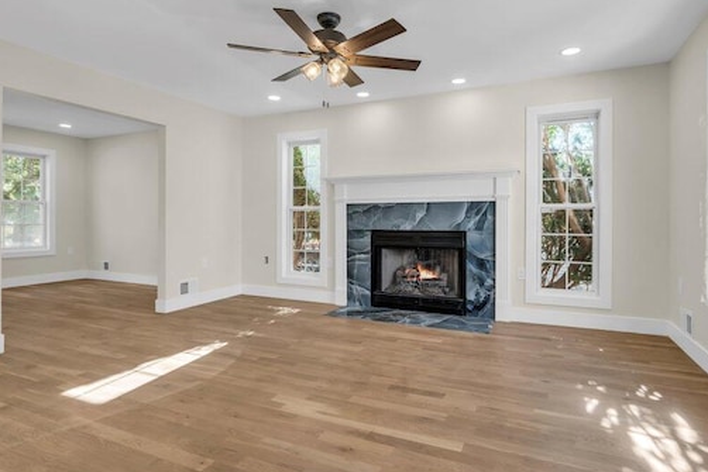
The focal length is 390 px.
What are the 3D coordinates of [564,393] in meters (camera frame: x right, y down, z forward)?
(1.37, 1.02, 2.56)

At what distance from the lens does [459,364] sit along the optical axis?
3096 millimetres

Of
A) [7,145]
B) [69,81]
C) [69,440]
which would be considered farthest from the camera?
[7,145]

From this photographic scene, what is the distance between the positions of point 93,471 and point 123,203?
632cm

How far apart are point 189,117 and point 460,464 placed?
16.1 ft

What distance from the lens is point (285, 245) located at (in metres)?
5.65

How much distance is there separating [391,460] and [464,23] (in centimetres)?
299

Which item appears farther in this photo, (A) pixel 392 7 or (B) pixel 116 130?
(B) pixel 116 130

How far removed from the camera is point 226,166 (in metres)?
5.66

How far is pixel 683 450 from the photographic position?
1.94 meters

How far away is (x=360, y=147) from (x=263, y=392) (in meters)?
3.37

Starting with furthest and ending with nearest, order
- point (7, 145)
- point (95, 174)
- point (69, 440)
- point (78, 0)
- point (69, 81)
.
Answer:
point (95, 174), point (7, 145), point (69, 81), point (78, 0), point (69, 440)

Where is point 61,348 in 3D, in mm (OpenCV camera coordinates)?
(-2555, 981, 3520)

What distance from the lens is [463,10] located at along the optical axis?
2789mm

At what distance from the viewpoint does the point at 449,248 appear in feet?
15.3

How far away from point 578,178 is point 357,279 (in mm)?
2821

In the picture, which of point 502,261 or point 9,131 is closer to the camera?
point 502,261

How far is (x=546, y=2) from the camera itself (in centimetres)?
267

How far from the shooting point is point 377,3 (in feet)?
8.83

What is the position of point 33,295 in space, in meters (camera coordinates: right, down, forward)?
(-4.72, 0.86, 5.91)

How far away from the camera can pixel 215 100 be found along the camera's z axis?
198 inches

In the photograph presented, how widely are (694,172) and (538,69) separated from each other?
1.66 metres
